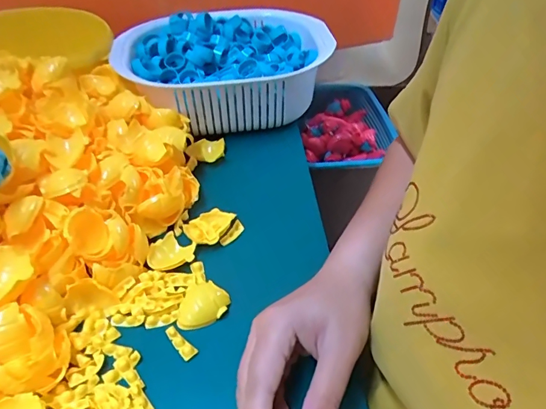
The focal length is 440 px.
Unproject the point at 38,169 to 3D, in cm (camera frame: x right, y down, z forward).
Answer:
(-20.8, -3.1, 38.8)

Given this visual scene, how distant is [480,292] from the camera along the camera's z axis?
0.720 feet

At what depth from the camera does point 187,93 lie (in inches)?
19.44

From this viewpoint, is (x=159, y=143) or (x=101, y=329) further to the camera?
(x=159, y=143)

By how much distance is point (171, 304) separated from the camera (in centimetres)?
36.7

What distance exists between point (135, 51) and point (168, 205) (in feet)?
0.881

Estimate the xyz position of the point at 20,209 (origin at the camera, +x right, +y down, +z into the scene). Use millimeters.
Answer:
(-204, 4, 354)

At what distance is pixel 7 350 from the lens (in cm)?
30.5

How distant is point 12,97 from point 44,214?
0.131 m

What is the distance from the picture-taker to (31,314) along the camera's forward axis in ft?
1.025

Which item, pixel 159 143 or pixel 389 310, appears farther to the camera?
pixel 159 143

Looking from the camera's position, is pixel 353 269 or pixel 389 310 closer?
pixel 389 310

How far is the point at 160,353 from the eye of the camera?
0.341 m

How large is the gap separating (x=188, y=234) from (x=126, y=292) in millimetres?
83

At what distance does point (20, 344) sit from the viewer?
0.306 m

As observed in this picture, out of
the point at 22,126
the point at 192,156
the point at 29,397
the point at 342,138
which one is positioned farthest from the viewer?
the point at 342,138

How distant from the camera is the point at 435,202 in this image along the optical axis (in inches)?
9.86

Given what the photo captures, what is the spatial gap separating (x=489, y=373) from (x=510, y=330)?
25 millimetres

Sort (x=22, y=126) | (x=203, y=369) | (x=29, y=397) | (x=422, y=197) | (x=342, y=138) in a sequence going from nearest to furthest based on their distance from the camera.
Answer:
(x=422, y=197), (x=29, y=397), (x=203, y=369), (x=22, y=126), (x=342, y=138)

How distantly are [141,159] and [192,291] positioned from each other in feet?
0.459

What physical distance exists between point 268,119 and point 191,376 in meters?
0.323

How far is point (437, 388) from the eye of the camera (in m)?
0.238

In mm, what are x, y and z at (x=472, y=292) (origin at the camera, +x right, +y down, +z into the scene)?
(100, 44, 223)
